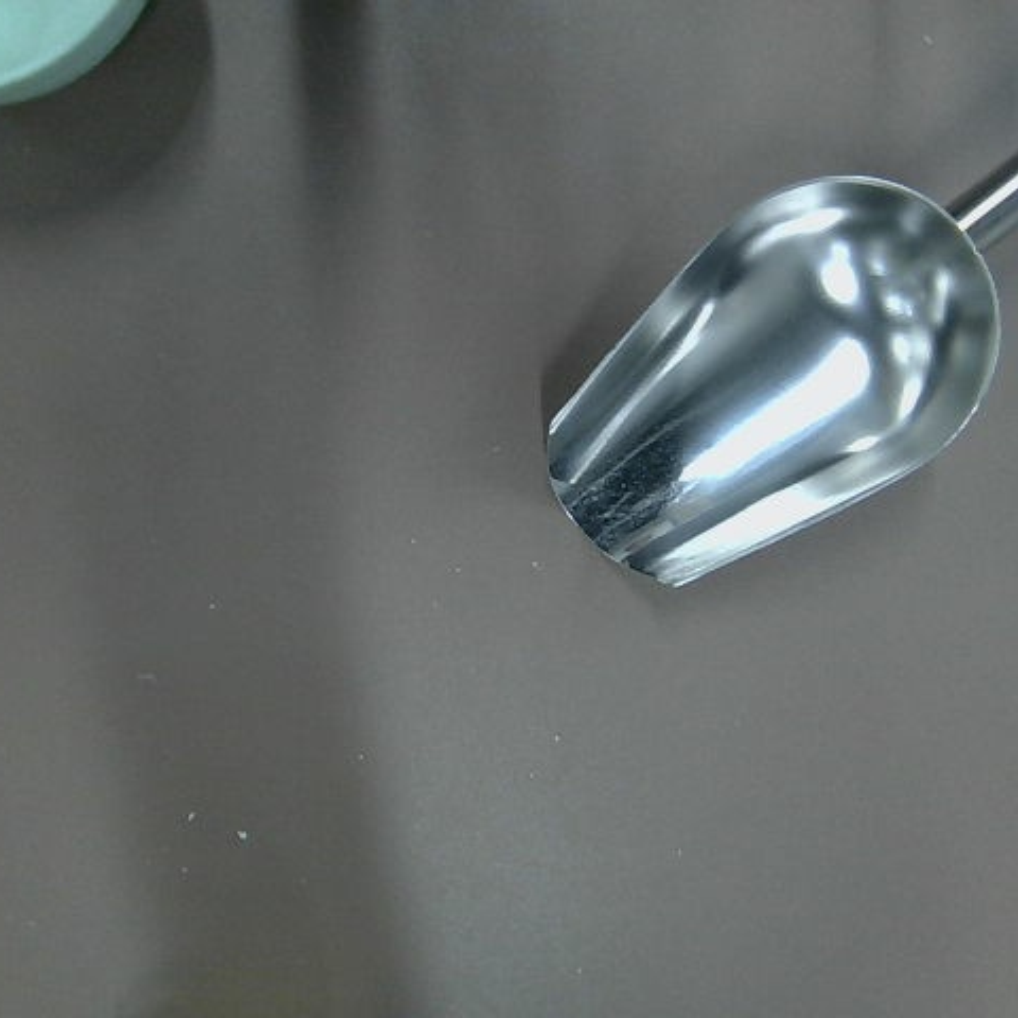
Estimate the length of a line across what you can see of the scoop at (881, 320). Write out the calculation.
Physical size ≈ 9.3 cm
Edge pixels: (809, 182), (947, 447)
Size in the image = √((947 - 809)² + (447 - 182)²) = 299 px
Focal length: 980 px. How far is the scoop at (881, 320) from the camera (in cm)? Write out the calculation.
Depth = focal length × physical size / size in the image = 980 × 9.3 / 299 = 30.5 cm
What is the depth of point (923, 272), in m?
0.308
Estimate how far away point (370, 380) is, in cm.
34.1
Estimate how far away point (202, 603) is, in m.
0.346
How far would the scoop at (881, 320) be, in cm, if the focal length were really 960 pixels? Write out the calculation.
Depth = focal length × physical size / size in the image = 960 × 9.3 / 299 = 29.9 cm
